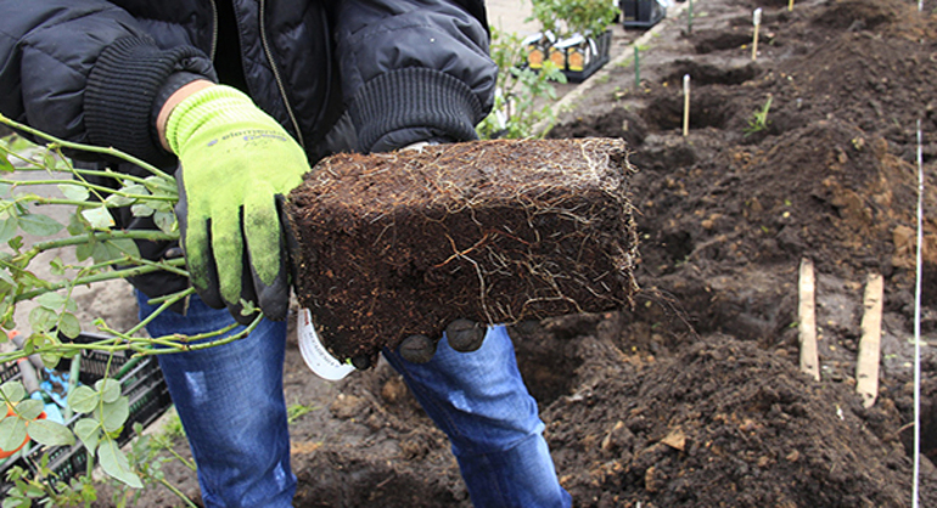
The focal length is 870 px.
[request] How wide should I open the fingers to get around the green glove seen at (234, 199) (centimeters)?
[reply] 9.6
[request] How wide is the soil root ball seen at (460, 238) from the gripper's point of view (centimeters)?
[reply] 13.7
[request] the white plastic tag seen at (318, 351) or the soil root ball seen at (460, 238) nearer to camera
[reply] soil root ball
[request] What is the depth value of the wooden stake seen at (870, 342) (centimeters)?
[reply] 117.0
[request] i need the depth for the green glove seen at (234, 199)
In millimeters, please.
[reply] 661
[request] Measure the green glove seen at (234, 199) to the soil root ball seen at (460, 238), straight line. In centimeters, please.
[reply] 17.4
